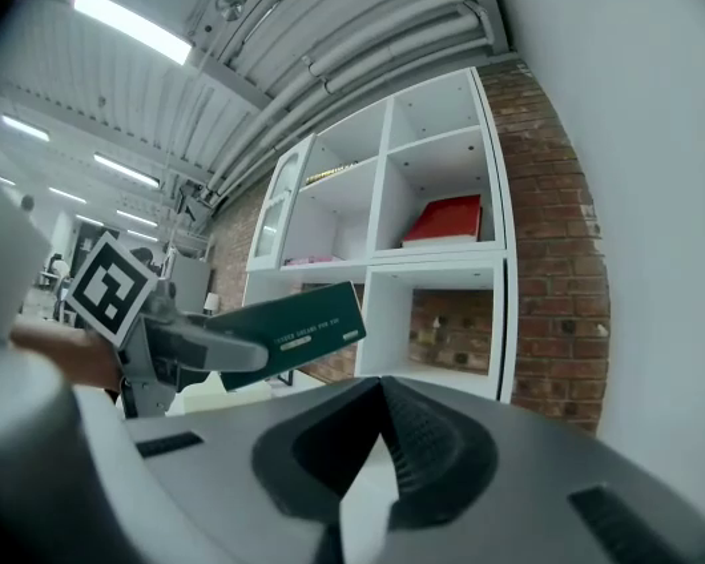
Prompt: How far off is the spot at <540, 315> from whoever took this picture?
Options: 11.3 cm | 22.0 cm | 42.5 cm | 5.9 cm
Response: 42.5 cm

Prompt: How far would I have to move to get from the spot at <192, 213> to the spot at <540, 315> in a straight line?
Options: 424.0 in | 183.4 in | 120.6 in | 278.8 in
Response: 183.4 in

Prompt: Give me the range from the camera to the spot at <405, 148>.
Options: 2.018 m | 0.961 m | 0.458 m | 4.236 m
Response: 0.458 m

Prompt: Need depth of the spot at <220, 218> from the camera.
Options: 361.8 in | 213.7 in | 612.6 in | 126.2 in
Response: 126.2 in

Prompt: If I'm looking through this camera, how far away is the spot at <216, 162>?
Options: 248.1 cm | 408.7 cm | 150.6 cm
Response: 248.1 cm

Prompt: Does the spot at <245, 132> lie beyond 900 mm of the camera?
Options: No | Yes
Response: Yes

